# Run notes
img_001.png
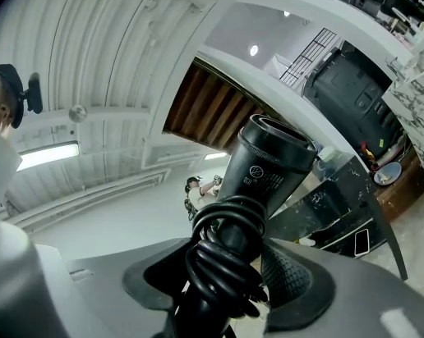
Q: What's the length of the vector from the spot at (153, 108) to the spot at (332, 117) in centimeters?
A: About 216 cm
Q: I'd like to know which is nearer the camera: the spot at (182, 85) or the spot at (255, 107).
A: The spot at (182, 85)
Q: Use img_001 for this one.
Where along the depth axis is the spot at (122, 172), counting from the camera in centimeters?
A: About 234 cm
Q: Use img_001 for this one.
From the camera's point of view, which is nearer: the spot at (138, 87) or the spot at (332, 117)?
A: The spot at (332, 117)
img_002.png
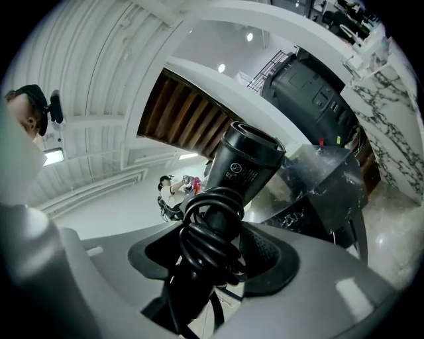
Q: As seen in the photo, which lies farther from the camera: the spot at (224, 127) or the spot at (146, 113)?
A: The spot at (224, 127)
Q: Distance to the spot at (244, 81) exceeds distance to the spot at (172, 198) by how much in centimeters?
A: About 264 cm
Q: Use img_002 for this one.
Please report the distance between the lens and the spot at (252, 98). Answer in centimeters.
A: About 72 cm
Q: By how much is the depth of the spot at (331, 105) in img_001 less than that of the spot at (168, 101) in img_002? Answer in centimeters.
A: 85 cm
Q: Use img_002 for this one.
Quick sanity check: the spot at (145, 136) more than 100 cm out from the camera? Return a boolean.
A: True
